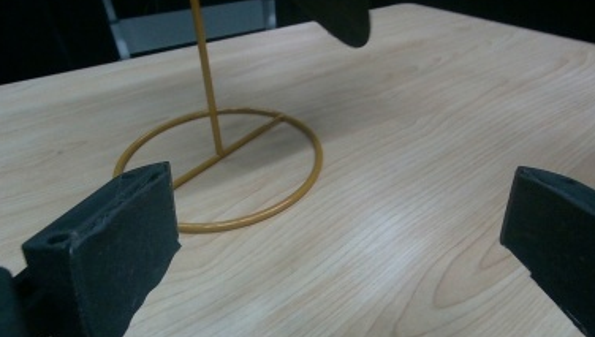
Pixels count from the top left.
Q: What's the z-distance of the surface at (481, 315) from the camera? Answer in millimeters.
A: 164 mm
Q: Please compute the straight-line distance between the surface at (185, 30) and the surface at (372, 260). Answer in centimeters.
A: 172.4 cm
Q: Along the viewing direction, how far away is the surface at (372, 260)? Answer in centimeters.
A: 19.3 cm
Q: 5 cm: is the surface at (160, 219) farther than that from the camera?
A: Yes
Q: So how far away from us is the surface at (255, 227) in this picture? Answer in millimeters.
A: 216 mm
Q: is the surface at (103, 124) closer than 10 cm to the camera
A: No
